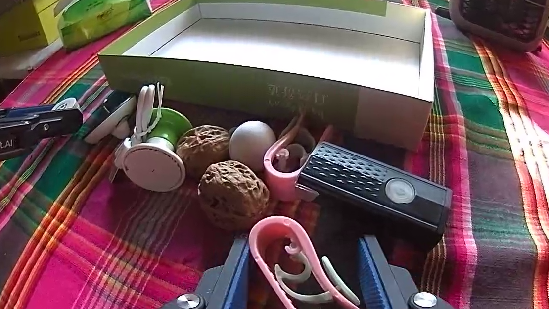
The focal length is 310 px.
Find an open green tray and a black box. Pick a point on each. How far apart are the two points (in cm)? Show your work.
Open green tray: at (284, 80), depth ≈ 15.8 cm
Black box: at (374, 188), depth ≈ 12.3 cm
Offset in the image plane ≈ 6.7 cm
Depth offset = 15.8 - 12.3 = 3.5 cm
Total distance = √(offset in the image plane² + depth offset²) = √(6.7² + 3.5²) = 7.6 cm
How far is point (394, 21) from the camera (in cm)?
24.4
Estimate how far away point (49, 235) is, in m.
0.129
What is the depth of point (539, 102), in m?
0.203
